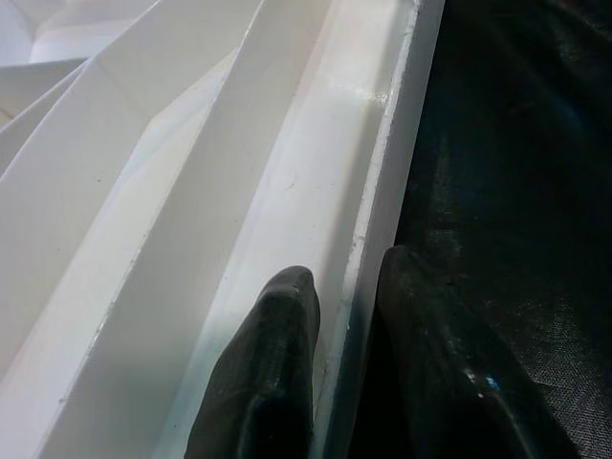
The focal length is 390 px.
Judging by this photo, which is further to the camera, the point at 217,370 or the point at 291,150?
the point at 291,150

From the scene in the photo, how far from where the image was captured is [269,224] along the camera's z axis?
0.506ft

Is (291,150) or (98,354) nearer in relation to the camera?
(98,354)

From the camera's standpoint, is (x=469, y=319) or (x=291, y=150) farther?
(x=291, y=150)

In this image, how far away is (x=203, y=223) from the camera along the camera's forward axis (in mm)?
141

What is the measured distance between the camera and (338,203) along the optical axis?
0.15m

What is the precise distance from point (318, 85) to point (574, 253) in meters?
0.13

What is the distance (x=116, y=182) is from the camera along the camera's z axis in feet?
0.64

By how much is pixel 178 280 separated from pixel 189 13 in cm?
15.0

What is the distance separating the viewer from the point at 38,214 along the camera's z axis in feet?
0.55

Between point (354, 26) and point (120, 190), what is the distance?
0.14 metres

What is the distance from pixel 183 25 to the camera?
7.99 inches

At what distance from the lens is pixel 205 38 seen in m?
0.21

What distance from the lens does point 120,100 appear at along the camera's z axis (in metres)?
0.20

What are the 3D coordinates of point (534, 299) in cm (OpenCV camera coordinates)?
(6.4, 2.0, 11.0)

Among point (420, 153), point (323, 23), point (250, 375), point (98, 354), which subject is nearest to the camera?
point (250, 375)

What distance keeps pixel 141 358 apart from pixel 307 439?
0.07 m

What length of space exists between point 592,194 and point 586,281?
0.094 ft

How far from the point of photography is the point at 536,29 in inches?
6.04

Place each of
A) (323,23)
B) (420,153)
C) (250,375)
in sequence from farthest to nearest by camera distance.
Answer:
(323,23)
(420,153)
(250,375)

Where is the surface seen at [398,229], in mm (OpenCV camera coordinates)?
(30, 0, 130)

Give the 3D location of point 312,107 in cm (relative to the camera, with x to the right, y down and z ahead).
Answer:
(0.1, -5.6, 18.1)

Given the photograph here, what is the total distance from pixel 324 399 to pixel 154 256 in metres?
0.07
